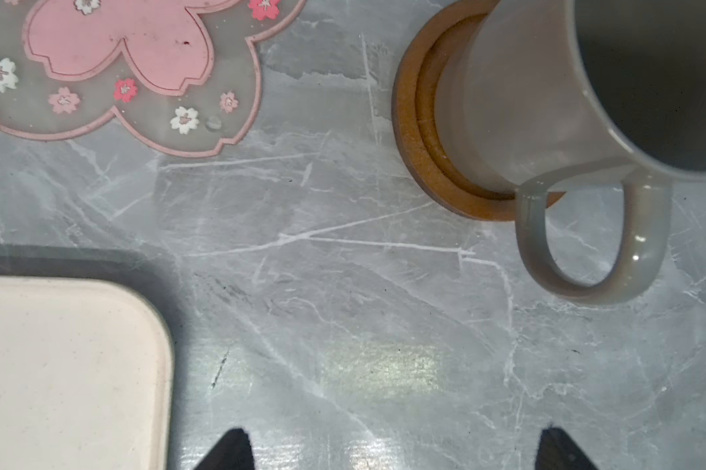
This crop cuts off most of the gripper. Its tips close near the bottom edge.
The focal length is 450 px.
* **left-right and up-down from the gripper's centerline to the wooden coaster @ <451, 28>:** Right: 31 mm / up: 57 mm
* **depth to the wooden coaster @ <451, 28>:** 224 mm
